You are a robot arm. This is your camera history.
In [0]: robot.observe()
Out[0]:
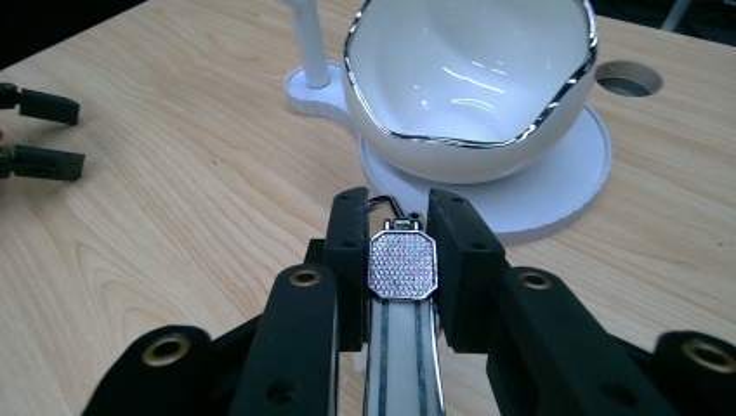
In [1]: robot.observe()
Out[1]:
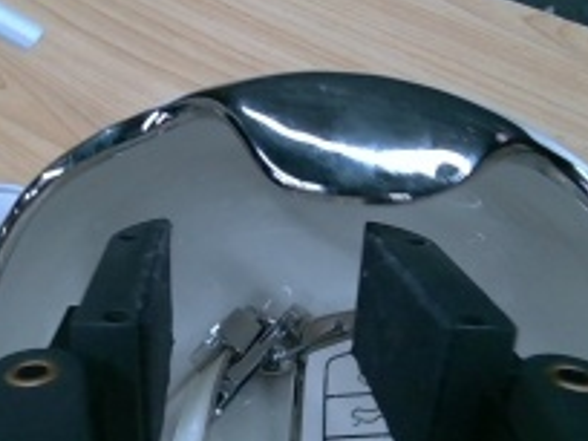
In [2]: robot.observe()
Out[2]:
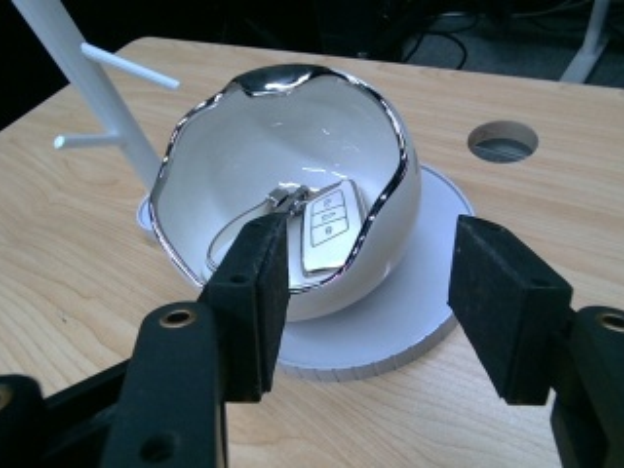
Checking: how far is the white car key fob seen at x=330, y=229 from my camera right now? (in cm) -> 24.2
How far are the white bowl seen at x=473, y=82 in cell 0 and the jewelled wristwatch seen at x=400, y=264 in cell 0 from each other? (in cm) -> 20.5
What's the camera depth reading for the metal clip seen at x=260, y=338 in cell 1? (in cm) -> 16.7
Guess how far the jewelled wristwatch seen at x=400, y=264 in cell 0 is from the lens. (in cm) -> 9.3
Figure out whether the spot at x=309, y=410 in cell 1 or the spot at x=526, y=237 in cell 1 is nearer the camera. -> spot at x=526, y=237 in cell 1
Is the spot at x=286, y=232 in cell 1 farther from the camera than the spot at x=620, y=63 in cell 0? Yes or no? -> no
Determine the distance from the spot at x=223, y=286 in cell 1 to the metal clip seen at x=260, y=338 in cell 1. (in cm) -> 1.7
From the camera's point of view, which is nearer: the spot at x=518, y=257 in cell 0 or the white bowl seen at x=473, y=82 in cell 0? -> spot at x=518, y=257 in cell 0
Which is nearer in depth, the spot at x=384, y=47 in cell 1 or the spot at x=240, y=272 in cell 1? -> spot at x=240, y=272 in cell 1
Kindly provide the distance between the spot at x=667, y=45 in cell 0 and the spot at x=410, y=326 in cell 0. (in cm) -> 38.9
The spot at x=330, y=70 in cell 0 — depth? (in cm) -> 33.3
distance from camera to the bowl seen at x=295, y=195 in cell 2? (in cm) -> 27.0
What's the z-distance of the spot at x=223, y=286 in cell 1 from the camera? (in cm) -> 16.4
